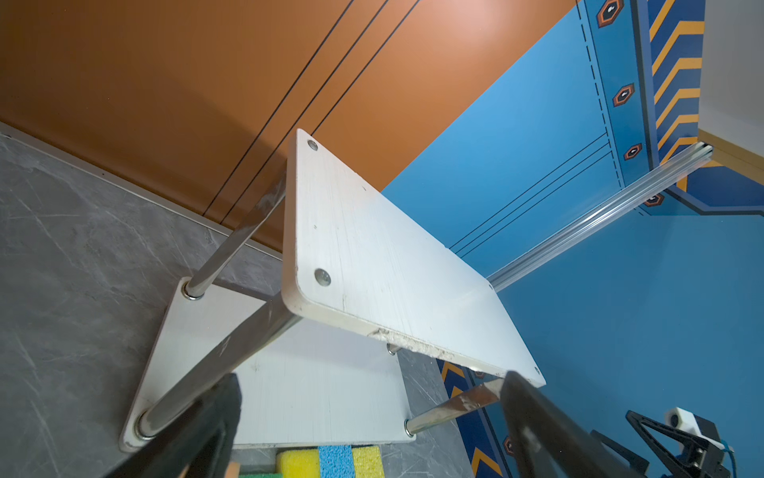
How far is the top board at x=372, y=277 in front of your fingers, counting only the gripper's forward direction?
About 4.8 inches
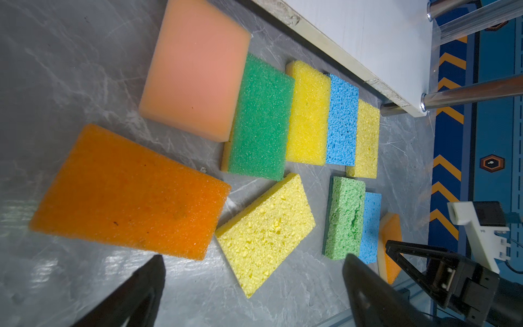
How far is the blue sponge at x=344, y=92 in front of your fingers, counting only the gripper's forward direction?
About 9.1 inches
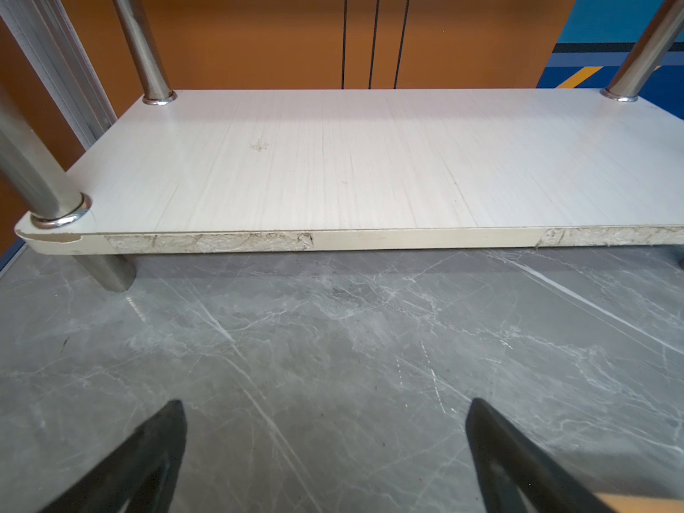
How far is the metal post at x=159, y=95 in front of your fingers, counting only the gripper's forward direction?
About 9.7 inches
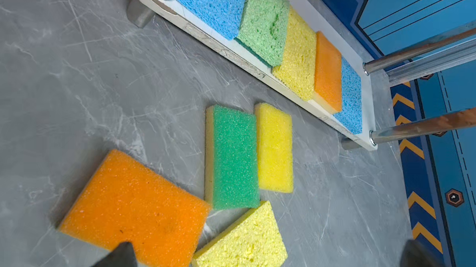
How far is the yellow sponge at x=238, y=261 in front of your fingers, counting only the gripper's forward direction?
About 5.4 inches
